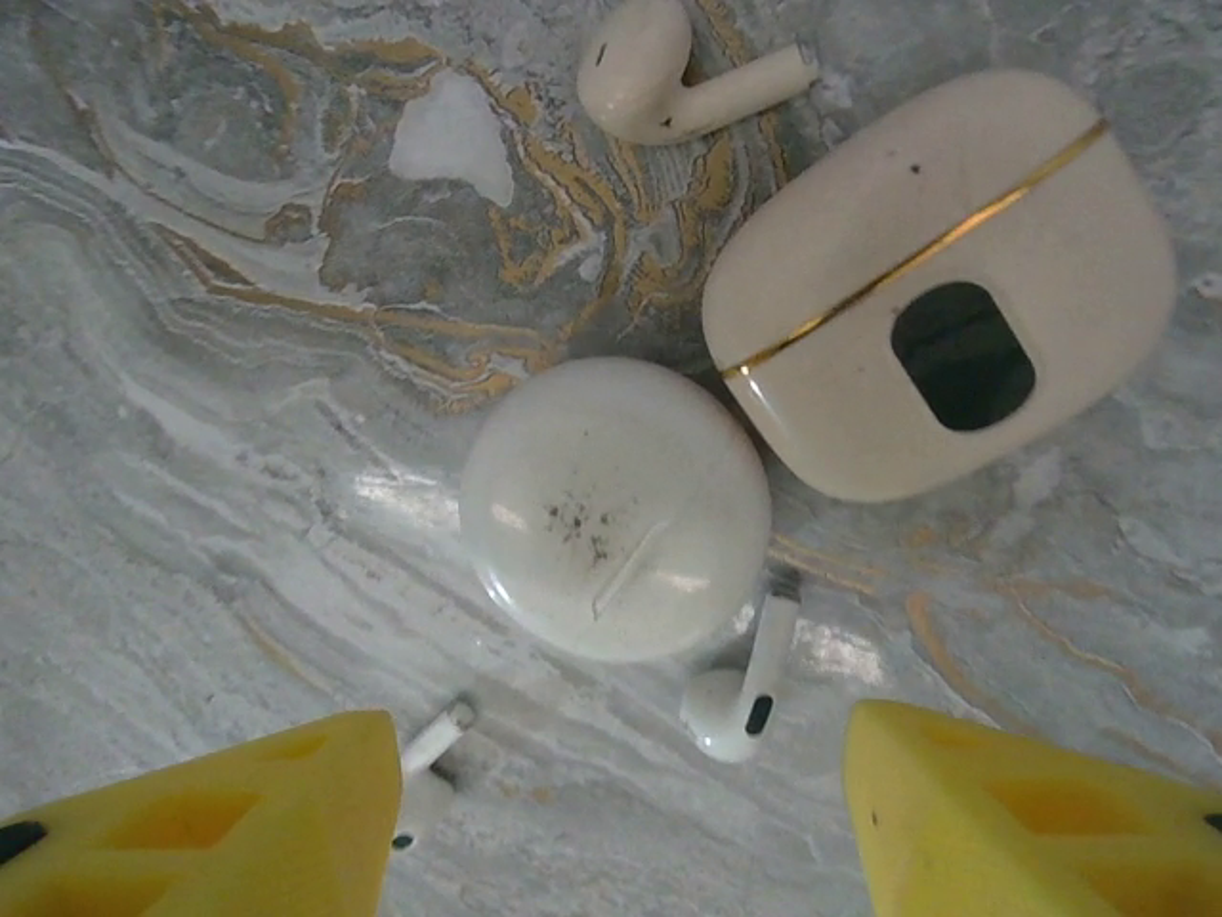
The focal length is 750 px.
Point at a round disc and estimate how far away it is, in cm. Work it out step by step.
Position in the image: (615, 505)
Edges: (459, 510), (770, 510)
Size in pixels = 770 − 459 = 311 px
Actual size ≈ 4.8 cm
Depth = focal length × actual size ÷ size in pixels = 750 × 4.8 ÷ 311 = 11.6 cm
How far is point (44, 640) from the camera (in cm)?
17.6
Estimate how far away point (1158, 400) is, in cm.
10.7
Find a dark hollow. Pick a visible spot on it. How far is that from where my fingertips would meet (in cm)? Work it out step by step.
Where the fingertips would meet: pixel (621, 741), depth ≈ 9.3 cm
Dark hollow: pixel (944, 295), depth ≈ 8.6 cm
Ahead = object depth − fingertip depth = 8.6 − 9.3 = -0.7 cm
Right of the fingertips ≈ 3.7 cm
Down from the fingertips ≈ -5.5 cm
Total distance = √(ahead² + right² + down²) = √((-0.7)² + 3.7² + (-5.5)²) = 6.7 cm
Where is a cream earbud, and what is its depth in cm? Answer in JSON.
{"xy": [671, 77], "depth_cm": 9.7}
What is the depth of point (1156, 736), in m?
0.123
